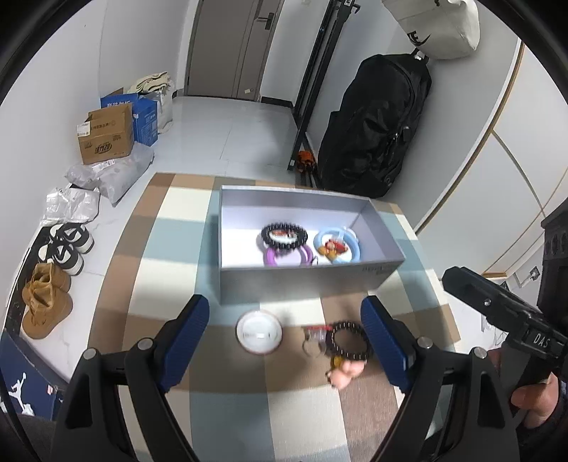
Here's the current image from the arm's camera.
[request] Give your best guess for how wide the grey box at column 247, row 209 is. (Unit: centimetres) Leave out the unit.
[reply] 11.5
[request] what is distance between the round badge at column 259, row 329 and the grey box at column 247, row 209
(Unit: centimetres) Leave out the unit.
[reply] 12.6
[request] Which of the grey box at column 247, row 209 and the round badge at column 259, row 329 is at the greater distance from the camera?
[reply] grey box
